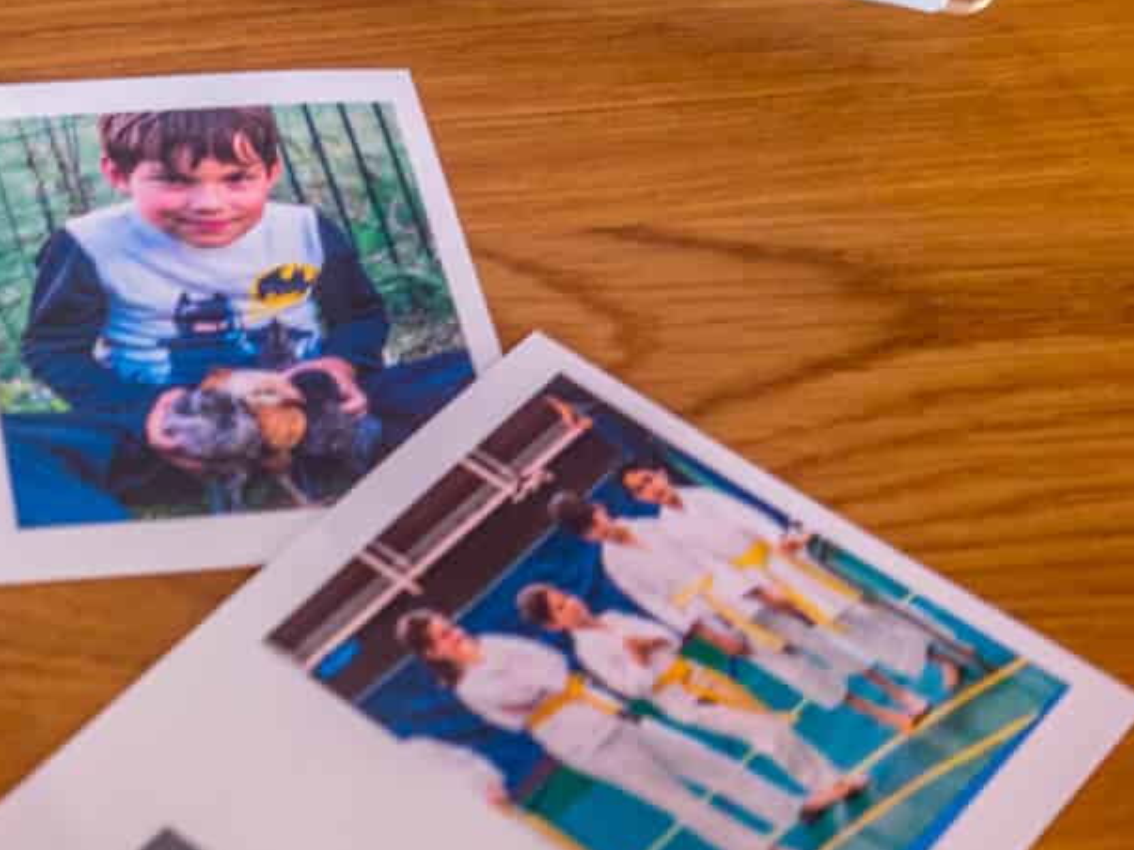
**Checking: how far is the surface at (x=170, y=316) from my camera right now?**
Its depth is about 636 mm.

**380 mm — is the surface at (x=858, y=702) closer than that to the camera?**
No.

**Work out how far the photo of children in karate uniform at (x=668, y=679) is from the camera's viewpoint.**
The camera is 595 mm from the photo of children in karate uniform at (x=668, y=679).

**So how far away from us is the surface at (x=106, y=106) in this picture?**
Somewhere near 668 mm.

